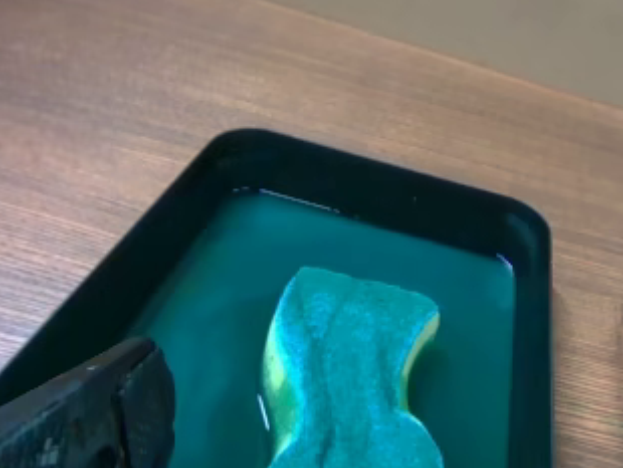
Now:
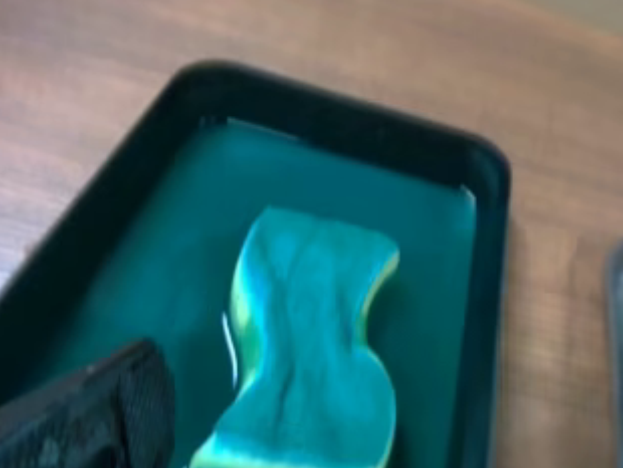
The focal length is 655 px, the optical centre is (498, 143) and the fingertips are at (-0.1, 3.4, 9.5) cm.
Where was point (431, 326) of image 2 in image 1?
[471, 403]
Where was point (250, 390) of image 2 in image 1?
[286, 452]
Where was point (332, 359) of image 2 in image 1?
[375, 419]
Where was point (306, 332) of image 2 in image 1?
[346, 391]
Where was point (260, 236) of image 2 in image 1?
[295, 292]
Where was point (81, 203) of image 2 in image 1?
[108, 265]
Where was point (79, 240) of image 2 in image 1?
[104, 302]
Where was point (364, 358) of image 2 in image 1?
[408, 421]
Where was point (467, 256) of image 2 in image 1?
[508, 322]
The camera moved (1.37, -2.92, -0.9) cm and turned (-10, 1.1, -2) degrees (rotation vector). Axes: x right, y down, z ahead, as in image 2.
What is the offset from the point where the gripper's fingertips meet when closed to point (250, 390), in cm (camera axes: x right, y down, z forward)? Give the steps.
In image 1: (286, 452)
Lens distortion: small
With the camera's turn undone = (286, 452) rotated by (10, -1.1, 2) degrees = (277, 316)
Disparity in y = 316 - 390 = -74 px
Pixels from centre = 316 - 143 = 173 px
Depth = (focal length * move down - pixels from centre * move ahead) / disparity = (655 * (-2.92) - 173 * (-0.9)) / (-74) = (-1912.6 - (-155.7)) / (-74) = -1756.9 / (-74) = 23.7 cm
Right of the camera = (x - centre x) * depth / focal length = (250 - 498) * 23.7 / 655 = -9.0 cm
Down from the camera = (y - centre y) * depth / focal length = (390 - 143) * 23.7 / 655 = 8.9 cm
From the fingertips = (right, down, depth) - fingertips = (-9.0, 8.9, 23.7) - (-0.1, 3.4, 9.5) = (-8.9, 5.5, 14.2) cm
Is that point where the fingertips would close? no
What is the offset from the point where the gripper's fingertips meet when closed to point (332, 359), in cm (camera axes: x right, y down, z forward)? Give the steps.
In image 1: (375, 419)
Lens distortion: small
With the camera's turn undone = (375, 419) rotated by (10, -1.1, 2) degrees = (362, 289)
Disparity in y = 289 - 359 = -70 px
Pixels from centre = 289 - 143 = 146 px
Depth = (focal length * move down - pixels from centre * move ahead) / disparity = (655 * (-2.92) - 146 * (-0.9)) / (-70) = (-1912.6 - (-131.4)) / (-70) = -1781.2 / (-70) = 25.4 cm
Right of the camera = (x - centre x) * depth / focal length = (332 - 498) * 25.4 / 655 = -6.4 cm
Down from the camera = (y - centre y) * depth / focal length = (359 - 143) * 25.4 / 655 = 8.4 cm
From the fingertips = (right, down, depth) - fingertips = (-6.4, 8.4, 25.4) - (-0.1, 3.4, 9.5) = (-6.3, 5.0, 15.9) cm
Is that point where the fingertips would close? no
